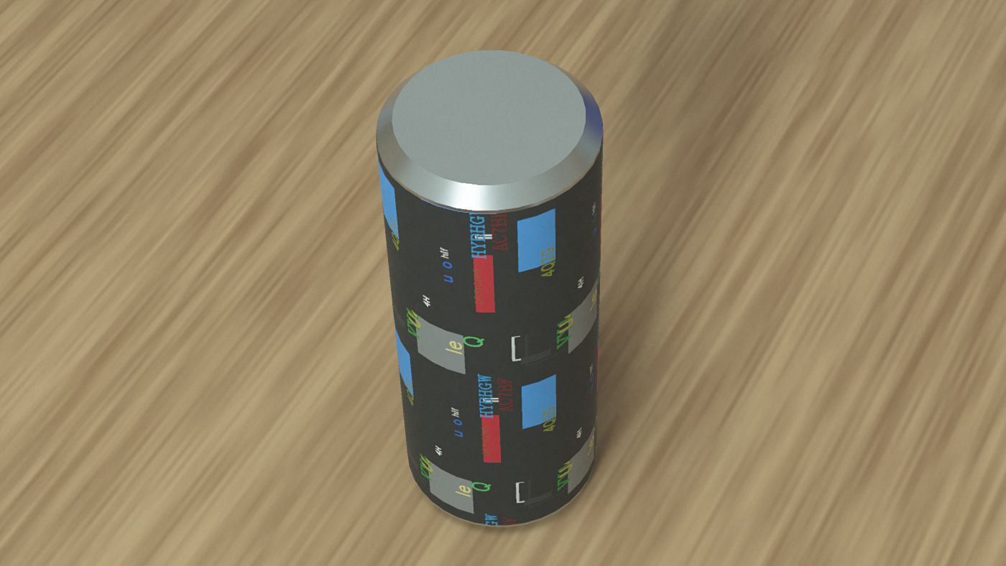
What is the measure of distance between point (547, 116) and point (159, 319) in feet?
0.610

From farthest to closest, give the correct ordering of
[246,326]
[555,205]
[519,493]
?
[246,326] → [519,493] → [555,205]

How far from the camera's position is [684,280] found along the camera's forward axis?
0.601 m

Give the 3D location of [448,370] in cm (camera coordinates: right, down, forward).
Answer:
(-1.4, 2.2, 49.1)

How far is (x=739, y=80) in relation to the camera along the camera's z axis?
658 mm

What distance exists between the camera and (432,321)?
18.87 inches

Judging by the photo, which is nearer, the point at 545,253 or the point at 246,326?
the point at 545,253

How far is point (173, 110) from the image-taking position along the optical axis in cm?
65.5

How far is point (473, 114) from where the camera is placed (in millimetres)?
458

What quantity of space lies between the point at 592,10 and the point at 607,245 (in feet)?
0.360

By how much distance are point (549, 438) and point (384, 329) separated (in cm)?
9.4

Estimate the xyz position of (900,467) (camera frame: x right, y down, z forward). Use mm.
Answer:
(111, 52, 553)

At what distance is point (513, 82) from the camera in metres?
0.465

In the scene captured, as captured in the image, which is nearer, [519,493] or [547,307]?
[547,307]

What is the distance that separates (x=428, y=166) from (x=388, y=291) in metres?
0.157

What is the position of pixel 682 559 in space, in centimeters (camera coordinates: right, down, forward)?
(4.9, 7.5, 53.5)

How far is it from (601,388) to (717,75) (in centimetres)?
13.9

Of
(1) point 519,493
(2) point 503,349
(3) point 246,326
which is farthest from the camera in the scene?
(3) point 246,326

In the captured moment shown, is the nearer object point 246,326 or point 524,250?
point 524,250

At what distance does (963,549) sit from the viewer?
535 mm

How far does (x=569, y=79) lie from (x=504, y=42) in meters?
0.211

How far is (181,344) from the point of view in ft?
1.931

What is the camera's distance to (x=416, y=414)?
51.8cm
